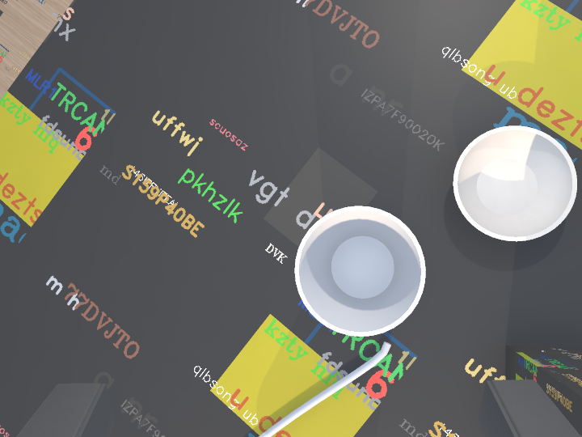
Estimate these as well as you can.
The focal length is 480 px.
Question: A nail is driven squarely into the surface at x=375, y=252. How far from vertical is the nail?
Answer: approx. 0°

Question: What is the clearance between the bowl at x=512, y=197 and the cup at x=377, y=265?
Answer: approx. 2.4 in

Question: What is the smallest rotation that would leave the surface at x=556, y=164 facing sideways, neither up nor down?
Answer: approx. 40°

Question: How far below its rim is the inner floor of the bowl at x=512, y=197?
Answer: approx. 0.9 in

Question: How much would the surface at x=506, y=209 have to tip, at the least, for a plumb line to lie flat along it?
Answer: approx. 90°

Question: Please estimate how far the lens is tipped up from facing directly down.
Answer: approx. 11°

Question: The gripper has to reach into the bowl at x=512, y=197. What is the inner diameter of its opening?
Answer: approx. 3.5 in

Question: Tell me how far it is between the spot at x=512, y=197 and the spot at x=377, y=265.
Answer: approx. 5.2 in

